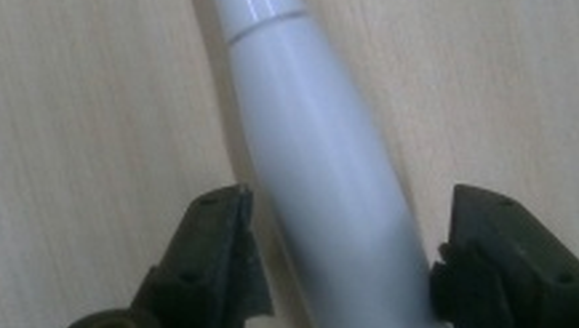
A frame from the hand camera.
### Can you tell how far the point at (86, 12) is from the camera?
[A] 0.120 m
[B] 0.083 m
[A]

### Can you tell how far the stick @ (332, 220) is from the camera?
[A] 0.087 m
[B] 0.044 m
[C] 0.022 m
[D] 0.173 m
[A]

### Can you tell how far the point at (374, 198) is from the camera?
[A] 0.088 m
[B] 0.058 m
[A]

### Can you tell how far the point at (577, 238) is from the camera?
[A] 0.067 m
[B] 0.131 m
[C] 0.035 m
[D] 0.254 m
[B]

